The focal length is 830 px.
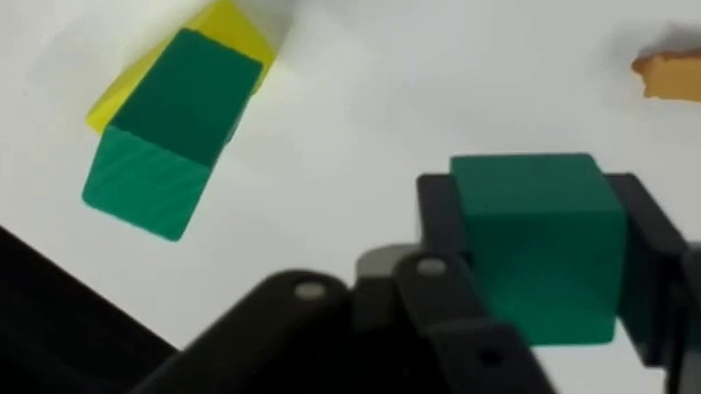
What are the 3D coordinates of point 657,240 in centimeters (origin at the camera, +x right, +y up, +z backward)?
(5.1, -0.7, -13.7)

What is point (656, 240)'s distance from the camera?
137mm

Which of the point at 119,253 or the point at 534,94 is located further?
the point at 119,253

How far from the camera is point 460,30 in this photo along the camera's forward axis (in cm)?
28.2

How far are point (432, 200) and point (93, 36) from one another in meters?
0.198

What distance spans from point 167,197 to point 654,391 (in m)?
0.251

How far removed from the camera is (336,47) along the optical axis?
293 millimetres

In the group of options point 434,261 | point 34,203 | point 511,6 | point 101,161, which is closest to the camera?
point 434,261

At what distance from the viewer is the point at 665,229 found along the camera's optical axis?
140 millimetres

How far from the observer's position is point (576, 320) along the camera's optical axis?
0.152 metres

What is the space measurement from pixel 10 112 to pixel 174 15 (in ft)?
0.283

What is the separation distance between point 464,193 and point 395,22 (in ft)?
0.469

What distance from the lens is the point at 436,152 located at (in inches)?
12.38

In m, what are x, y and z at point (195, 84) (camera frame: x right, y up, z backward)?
(-0.045, 0.033, -0.244)

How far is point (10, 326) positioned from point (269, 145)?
134.4 centimetres

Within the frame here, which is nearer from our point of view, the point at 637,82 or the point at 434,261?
the point at 434,261

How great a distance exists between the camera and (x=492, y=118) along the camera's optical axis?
301mm

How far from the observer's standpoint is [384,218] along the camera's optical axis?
0.337 metres

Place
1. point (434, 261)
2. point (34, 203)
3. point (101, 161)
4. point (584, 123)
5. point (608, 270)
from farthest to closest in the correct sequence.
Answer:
point (34, 203)
point (584, 123)
point (101, 161)
point (608, 270)
point (434, 261)

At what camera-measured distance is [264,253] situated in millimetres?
358

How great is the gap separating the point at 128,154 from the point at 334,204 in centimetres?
12.6

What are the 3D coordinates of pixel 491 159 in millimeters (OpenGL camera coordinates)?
(29, 8, -169)

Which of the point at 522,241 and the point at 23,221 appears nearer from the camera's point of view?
the point at 522,241
